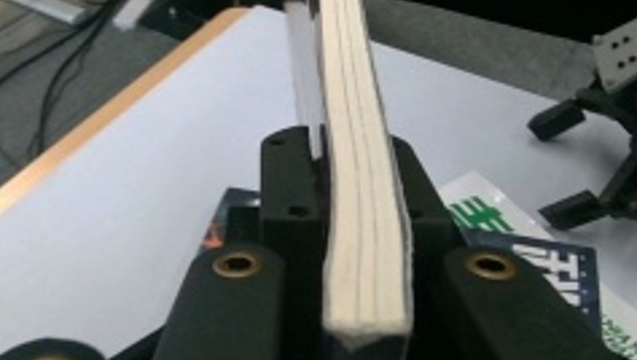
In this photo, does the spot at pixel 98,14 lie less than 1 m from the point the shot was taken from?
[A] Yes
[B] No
[B] No
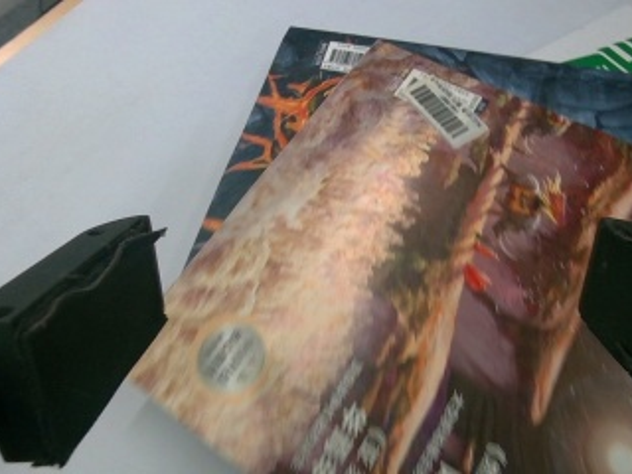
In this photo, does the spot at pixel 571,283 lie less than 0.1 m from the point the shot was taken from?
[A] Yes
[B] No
[B] No
